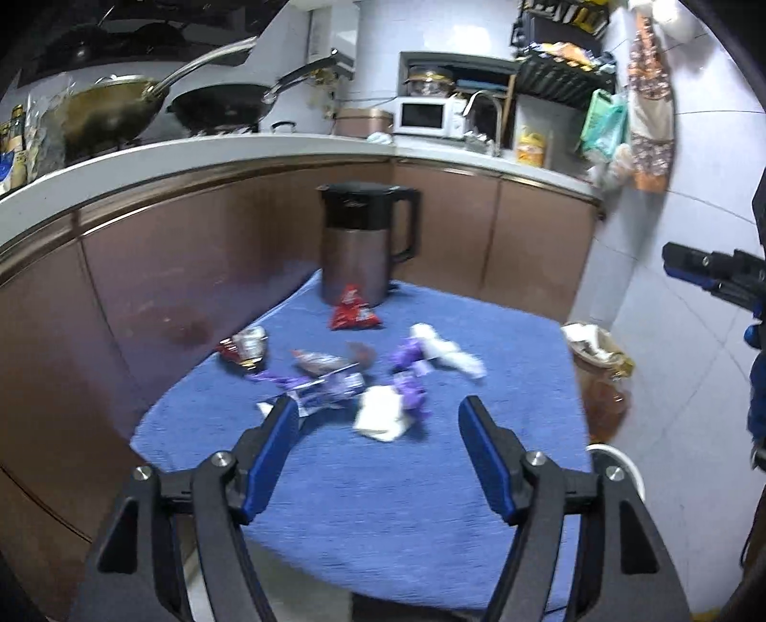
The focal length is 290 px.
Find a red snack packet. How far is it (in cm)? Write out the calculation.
Pixel: (353, 315)
Endpoints: (353, 284), (355, 328)
Span in the image = sqrt((355 - 353)^2 + (328 - 284)^2) = 44 px
Physical span ≈ 7.8 cm
Distance = focal length * physical span / span in the image = 290 * 7.8 / 44 = 51.4 cm
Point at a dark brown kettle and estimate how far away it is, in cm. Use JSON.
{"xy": [362, 249], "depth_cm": 53.5}
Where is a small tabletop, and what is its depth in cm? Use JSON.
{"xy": [383, 502], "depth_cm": 26.2}
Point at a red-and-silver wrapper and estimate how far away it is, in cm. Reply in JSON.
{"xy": [244, 346], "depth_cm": 41.8}
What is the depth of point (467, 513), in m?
0.248
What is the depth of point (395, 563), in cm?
20.3
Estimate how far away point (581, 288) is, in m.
1.052
